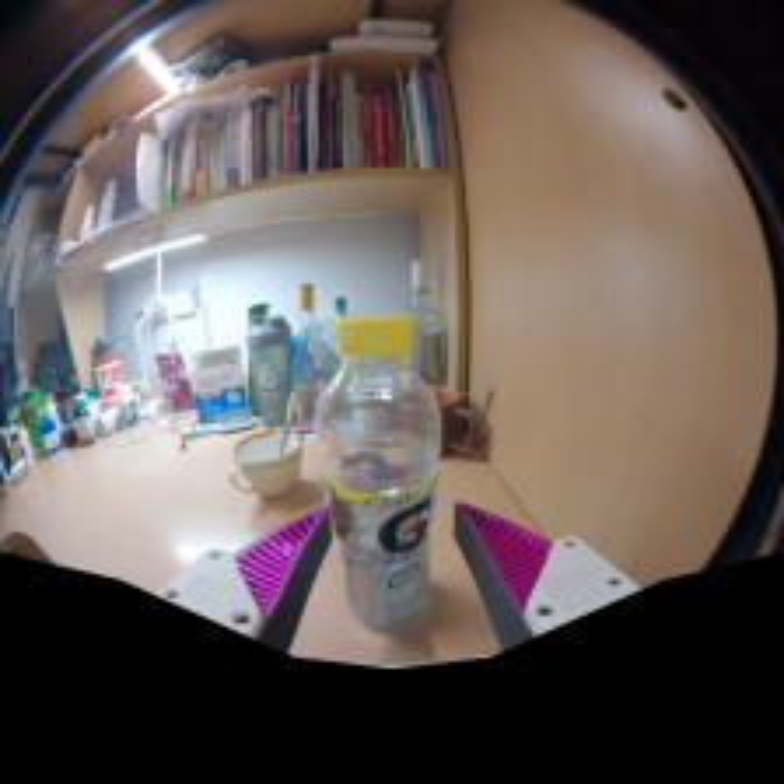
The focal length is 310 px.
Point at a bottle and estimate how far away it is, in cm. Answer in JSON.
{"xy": [376, 421], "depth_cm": 15.0}
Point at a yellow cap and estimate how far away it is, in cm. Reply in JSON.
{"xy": [358, 337], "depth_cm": 14.8}
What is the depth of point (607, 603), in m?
0.051
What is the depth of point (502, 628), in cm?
7.0
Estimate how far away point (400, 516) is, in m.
0.160
